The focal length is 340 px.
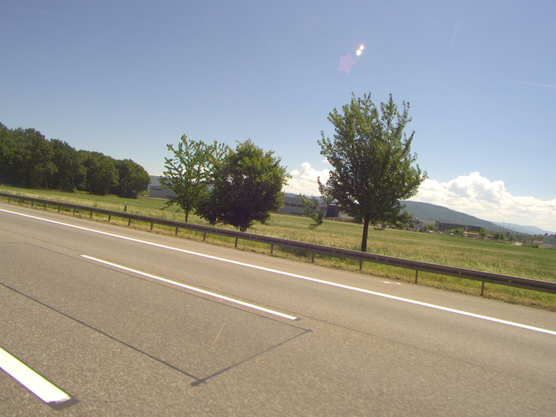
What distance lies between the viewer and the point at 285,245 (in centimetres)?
1447

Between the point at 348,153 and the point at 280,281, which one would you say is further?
the point at 348,153

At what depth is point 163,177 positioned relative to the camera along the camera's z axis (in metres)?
25.0

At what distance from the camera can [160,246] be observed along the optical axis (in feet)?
41.8

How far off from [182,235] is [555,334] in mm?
15792

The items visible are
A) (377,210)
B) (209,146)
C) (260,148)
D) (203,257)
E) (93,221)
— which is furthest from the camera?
(209,146)

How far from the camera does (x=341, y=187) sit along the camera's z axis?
1893 cm

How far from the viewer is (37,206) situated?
26464mm

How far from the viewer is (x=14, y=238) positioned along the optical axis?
971 cm

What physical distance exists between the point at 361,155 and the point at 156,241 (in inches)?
434

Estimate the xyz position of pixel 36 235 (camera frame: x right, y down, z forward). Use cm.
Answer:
(-784, 85, 1093)

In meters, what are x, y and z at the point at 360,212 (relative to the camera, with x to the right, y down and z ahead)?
(4.52, 0.24, 19.02)

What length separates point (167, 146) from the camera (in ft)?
82.5

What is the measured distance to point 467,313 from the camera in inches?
314

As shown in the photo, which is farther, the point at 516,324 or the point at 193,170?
the point at 193,170

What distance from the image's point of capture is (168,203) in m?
24.8

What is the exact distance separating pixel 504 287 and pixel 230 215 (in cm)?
1545

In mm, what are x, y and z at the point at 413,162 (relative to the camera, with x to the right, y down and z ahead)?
(7078, -2320, 18210)

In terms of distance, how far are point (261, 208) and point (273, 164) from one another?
3055 millimetres

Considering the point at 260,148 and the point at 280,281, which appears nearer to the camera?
the point at 280,281

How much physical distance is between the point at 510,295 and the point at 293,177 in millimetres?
13592

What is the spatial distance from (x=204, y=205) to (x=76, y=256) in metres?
15.6

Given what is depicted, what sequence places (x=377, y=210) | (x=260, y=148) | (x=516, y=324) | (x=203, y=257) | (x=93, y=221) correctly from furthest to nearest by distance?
(x=260, y=148), (x=93, y=221), (x=377, y=210), (x=203, y=257), (x=516, y=324)
